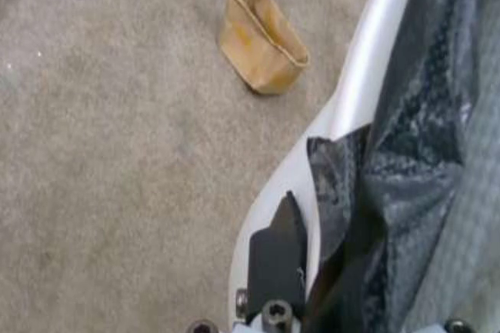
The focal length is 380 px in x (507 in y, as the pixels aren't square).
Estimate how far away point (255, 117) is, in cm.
66.2
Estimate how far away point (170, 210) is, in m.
0.510
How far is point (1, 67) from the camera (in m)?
0.488
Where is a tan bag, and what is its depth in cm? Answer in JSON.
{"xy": [260, 41], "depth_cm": 68.3}
